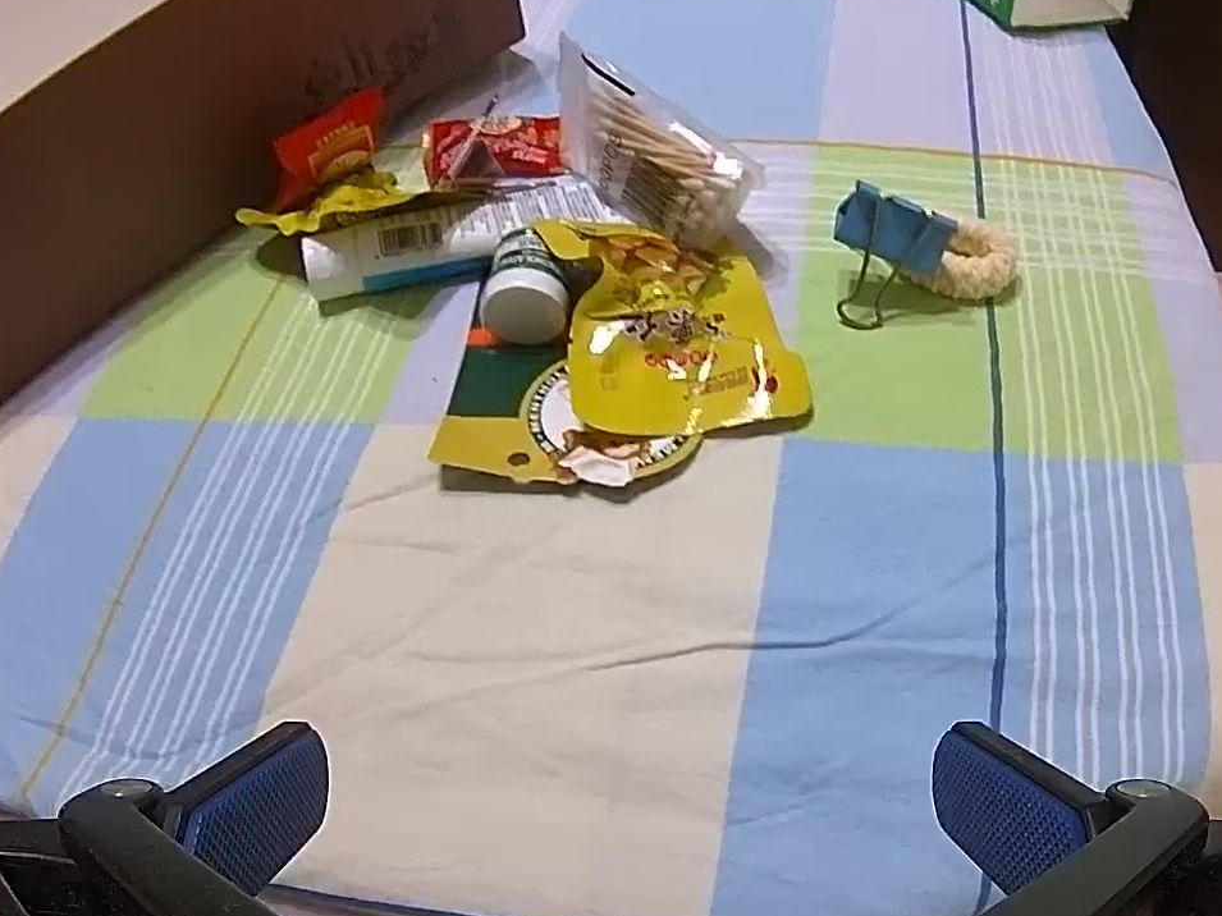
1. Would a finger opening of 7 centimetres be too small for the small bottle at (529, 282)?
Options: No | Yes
No
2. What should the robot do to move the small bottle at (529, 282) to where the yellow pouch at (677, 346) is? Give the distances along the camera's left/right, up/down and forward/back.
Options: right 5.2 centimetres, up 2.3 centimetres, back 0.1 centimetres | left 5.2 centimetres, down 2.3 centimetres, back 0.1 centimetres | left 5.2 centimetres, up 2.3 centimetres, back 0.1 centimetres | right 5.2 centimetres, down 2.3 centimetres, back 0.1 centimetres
right 5.2 centimetres, down 2.3 centimetres, back 0.1 centimetres
